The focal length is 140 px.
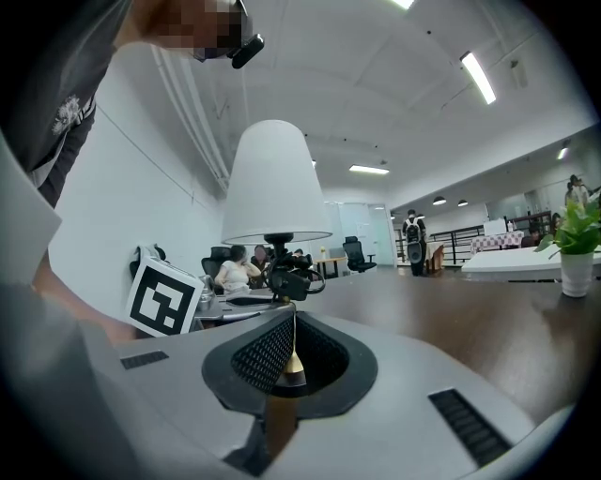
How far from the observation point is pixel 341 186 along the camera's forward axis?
4.091 metres

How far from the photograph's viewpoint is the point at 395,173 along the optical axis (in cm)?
390.9

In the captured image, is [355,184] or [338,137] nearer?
[338,137]

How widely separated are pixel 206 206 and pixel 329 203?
10.245 ft

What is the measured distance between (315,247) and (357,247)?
1071 millimetres

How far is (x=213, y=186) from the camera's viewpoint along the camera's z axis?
3.099 m

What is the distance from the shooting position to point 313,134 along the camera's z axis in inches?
111.41

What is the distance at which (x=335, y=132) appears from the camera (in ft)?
9.140

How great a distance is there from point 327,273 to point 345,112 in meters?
3.678

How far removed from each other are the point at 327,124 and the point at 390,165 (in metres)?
2.765

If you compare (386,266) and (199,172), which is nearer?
(199,172)

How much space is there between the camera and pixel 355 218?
4.070 metres

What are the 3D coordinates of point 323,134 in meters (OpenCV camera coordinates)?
(0.562, -2.438, 2.842)

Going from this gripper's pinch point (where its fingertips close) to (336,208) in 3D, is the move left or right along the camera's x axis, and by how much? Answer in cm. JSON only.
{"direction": "right", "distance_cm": 108.7}

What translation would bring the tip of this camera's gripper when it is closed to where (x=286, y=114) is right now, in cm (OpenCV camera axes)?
(-23.7, -249.1, 214.3)

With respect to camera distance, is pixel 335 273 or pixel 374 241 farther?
pixel 374 241

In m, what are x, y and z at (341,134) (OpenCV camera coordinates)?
(0.996, -2.485, 2.848)

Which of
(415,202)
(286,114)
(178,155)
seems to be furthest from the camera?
(415,202)

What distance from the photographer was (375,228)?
13.904 ft

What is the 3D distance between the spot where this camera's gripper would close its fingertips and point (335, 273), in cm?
317.9

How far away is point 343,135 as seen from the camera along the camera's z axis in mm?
2864

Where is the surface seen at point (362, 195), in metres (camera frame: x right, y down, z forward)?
(1.998, -1.393, 4.205)

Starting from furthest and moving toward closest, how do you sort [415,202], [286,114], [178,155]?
[415,202] > [286,114] > [178,155]

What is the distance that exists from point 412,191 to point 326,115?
322.7 cm

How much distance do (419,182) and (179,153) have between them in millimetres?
5515

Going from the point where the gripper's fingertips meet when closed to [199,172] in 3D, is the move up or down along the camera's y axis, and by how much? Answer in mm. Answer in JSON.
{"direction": "up", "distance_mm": 1393}

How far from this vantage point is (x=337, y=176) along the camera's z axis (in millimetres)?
4070
